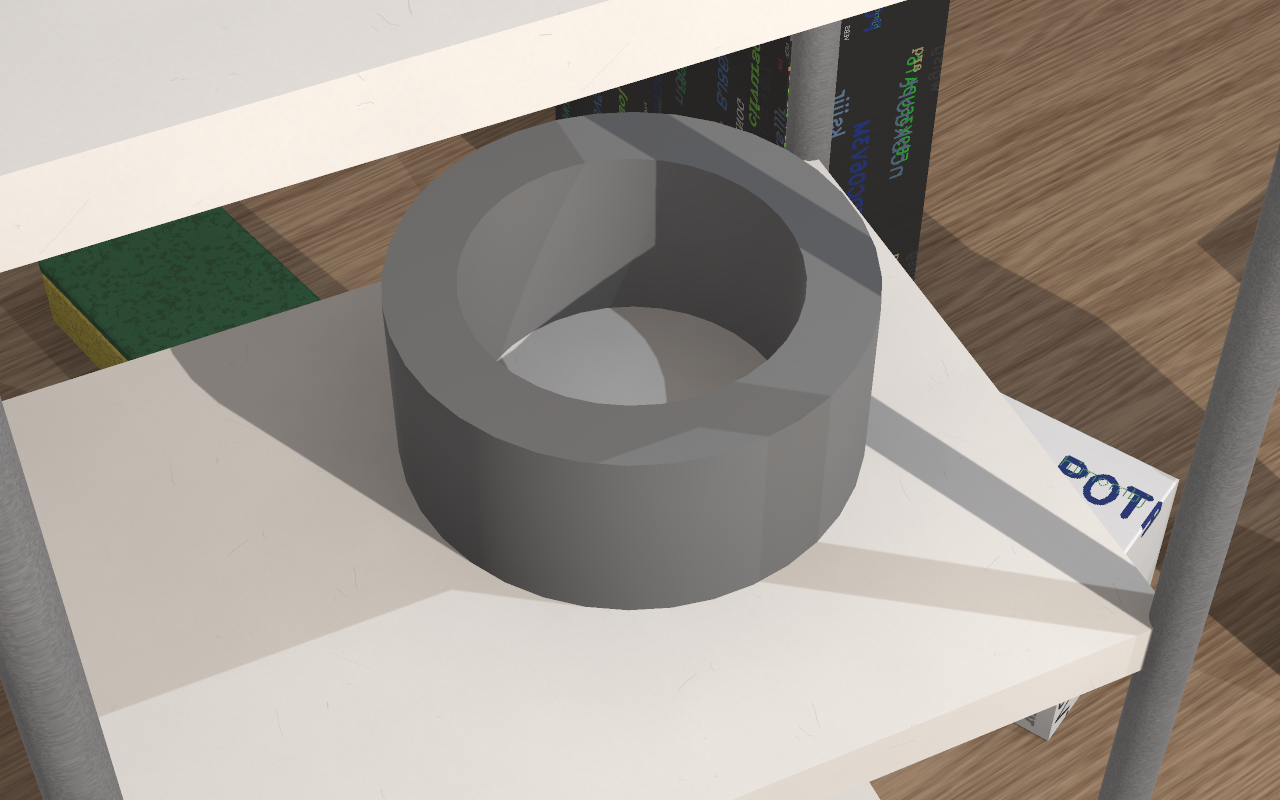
Question: What's the distance to the surface at (939, 184) from the camera position?
1) 0.92 metres
2) 0.09 metres
3) 0.19 metres
4) 0.42 metres
Answer: 1

Question: Estimate the camera's range to the surface at (629, 403).
1) 0.53 metres
2) 0.36 metres
Answer: 1

Question: For this image, determine the depth of the surface at (0, 569).
1) 0.17 metres
2) 1.05 metres
3) 0.31 metres
4) 0.57 metres
Answer: 3

